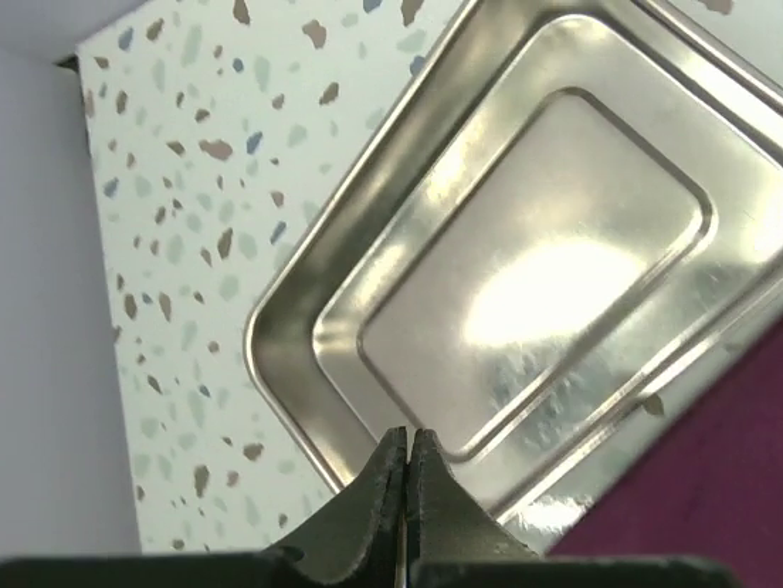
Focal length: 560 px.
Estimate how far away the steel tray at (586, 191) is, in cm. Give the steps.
Physical size ≈ 16.3 cm
Edge pixels: (367, 149), (678, 377)
Size in pixels = sqrt((678 - 367)^2 + (377 - 149)^2) = 386 px
Depth = focal length * physical size / size in pixels = 560 * 16.3 / 386 = 23.6 cm
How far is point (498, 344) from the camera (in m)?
0.267
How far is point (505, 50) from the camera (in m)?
0.245
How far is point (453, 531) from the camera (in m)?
0.082
